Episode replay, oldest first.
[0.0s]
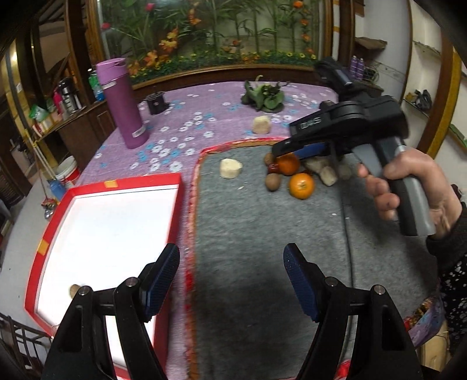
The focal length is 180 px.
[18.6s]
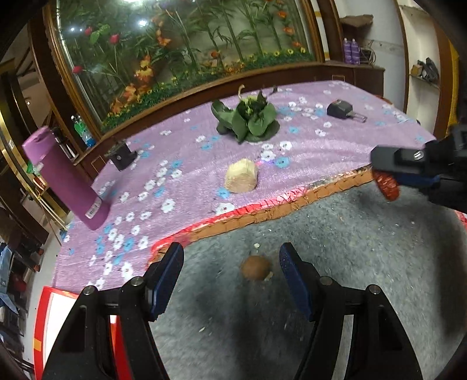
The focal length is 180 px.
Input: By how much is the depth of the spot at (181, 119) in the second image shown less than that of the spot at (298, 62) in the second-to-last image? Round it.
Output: 54 centimetres.
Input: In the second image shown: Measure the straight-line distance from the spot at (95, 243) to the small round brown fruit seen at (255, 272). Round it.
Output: 28 centimetres.
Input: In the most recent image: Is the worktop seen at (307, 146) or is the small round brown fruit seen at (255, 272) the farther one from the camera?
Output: The worktop.
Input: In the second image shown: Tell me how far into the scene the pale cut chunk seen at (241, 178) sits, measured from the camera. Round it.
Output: 21 centimetres.
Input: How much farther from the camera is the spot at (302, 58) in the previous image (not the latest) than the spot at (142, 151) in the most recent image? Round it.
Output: 59 centimetres.
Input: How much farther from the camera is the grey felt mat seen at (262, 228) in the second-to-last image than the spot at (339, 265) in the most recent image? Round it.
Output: 8 centimetres.
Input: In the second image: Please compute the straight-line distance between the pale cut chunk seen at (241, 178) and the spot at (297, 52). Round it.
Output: 132 centimetres.
